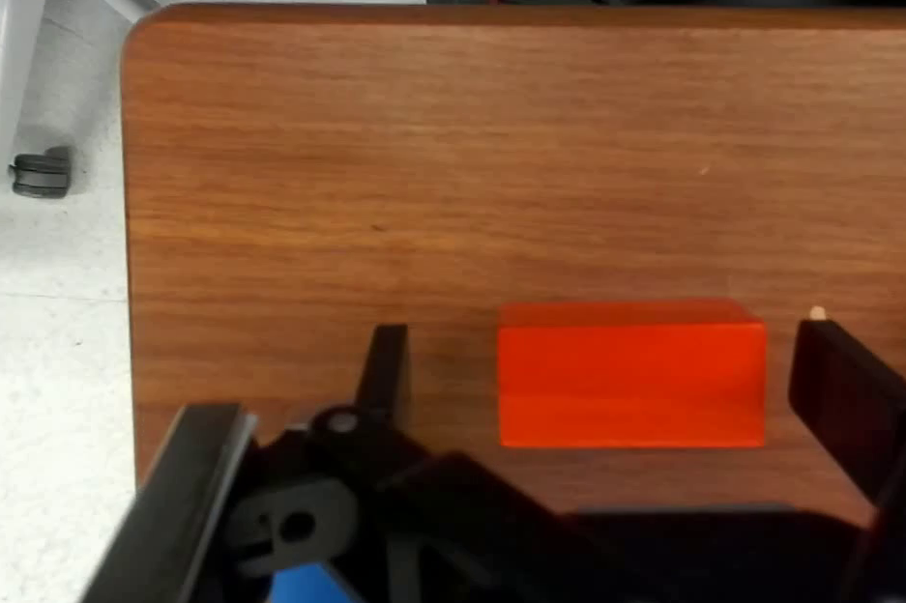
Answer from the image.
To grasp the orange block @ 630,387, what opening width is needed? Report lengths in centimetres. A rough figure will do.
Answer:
4
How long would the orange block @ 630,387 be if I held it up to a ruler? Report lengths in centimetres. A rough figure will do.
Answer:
6
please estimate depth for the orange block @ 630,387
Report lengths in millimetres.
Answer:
157
